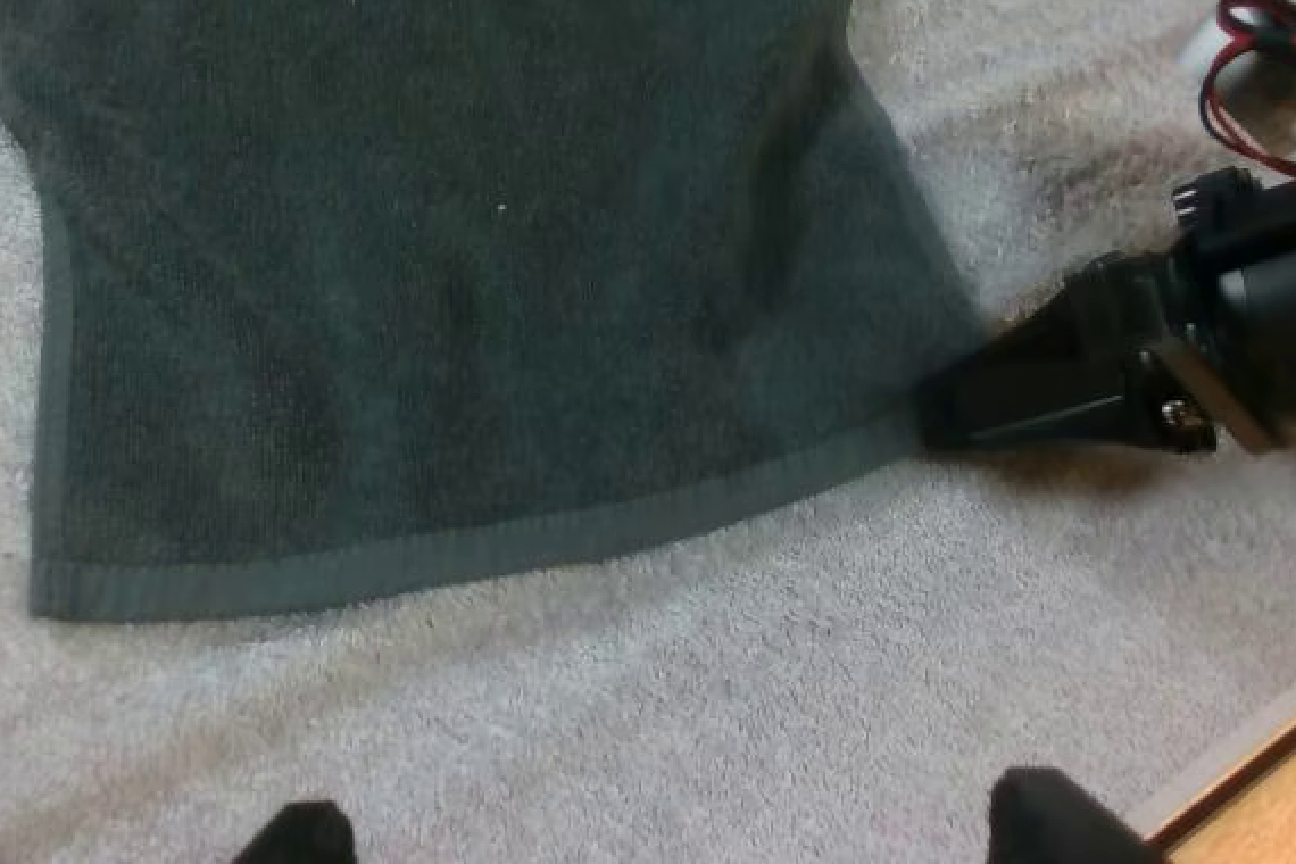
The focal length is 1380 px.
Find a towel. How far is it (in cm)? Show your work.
Pixel: (446, 205)
Edge pixels: (41, 207), (884, 118)
Size in the image = √((884 − 41)² + (207 − 118)²) = 848 px
Physical size ≈ 25.1 cm
Depth = focal length × physical size ÷ size in the image = 1380 × 25.1 ÷ 848 = 40.8 cm
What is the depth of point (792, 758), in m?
0.366
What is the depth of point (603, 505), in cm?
37.9
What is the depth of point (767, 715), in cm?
36.9
